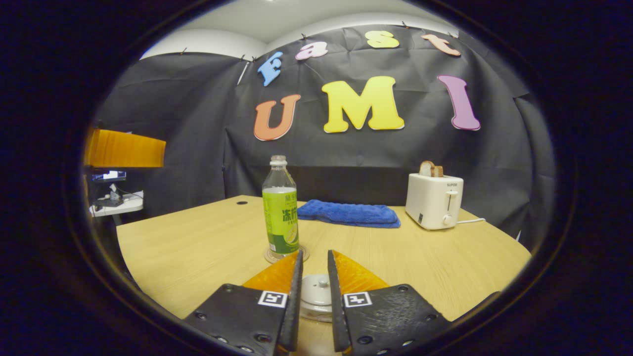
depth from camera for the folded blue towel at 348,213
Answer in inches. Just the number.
20.6

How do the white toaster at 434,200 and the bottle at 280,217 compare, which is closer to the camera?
bottle

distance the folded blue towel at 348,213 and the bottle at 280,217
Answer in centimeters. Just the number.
31.3

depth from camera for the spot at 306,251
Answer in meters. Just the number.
0.316

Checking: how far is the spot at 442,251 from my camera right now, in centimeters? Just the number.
23.7

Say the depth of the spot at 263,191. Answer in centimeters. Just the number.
27.0

